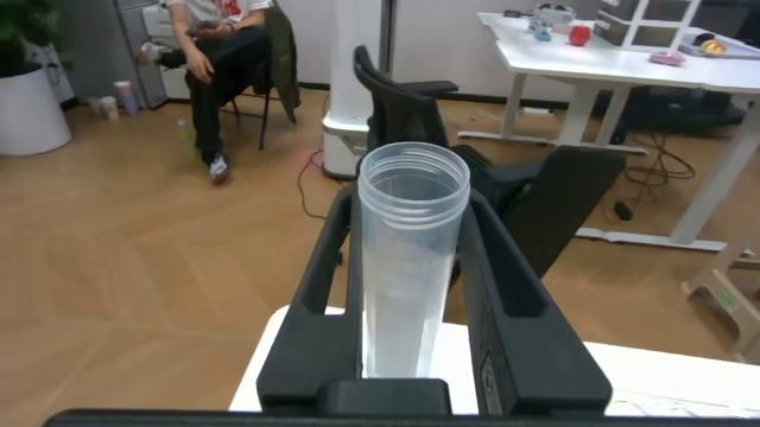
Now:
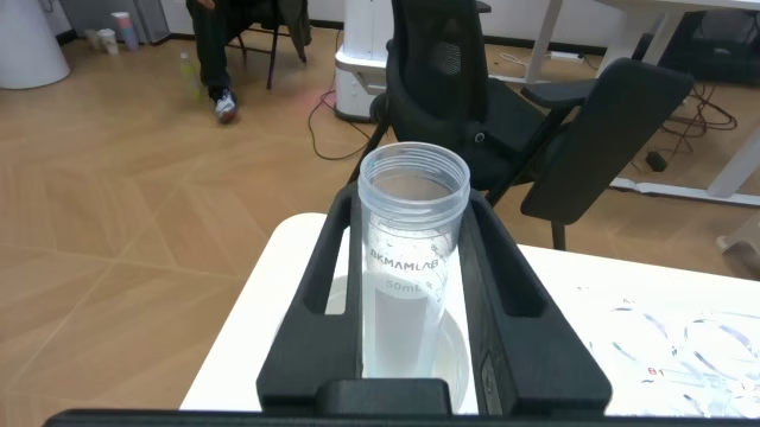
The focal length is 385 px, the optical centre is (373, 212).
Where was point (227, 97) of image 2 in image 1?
[219, 160]
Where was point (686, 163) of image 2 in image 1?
[651, 211]
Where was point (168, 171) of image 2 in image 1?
[164, 233]
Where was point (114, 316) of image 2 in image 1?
[110, 380]
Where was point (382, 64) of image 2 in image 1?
[365, 129]
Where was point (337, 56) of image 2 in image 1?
[325, 121]
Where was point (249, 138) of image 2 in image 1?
[242, 198]
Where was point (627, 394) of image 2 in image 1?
out of view
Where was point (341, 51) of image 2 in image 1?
[328, 116]
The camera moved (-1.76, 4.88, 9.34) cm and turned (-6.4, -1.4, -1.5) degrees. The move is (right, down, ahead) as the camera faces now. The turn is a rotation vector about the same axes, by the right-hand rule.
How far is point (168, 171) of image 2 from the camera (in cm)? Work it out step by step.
Match in image 1: (164, 233)
Lens distortion: small
Without the rotation = (164, 233) rotated by (6.4, 1.4, 1.5) degrees = (176, 185)
Parallax in y = 185 - 171 = 14 px
Pixels from centre = 185 - 212 = -27 px
Depth = (focal length * move down - pixels from centre * move ahead) / parallax = (385 * 4.88 - (-27) * 9.34) / 14 = (1878.8 - (-252.18)) / 14 = 2130.98 / 14 = 152.2 cm
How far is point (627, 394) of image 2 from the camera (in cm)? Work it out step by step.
Match in image 1: out of view, so can't triangulate
Depth by eye: about 21.5 cm
